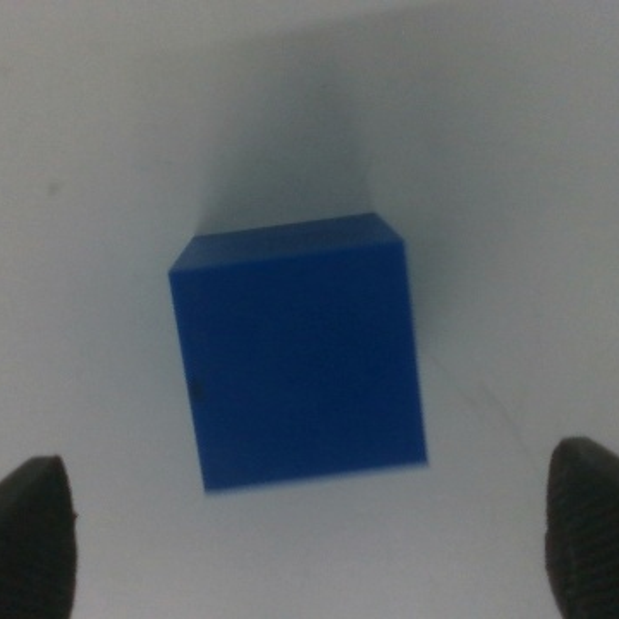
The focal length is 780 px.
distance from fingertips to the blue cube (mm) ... 49
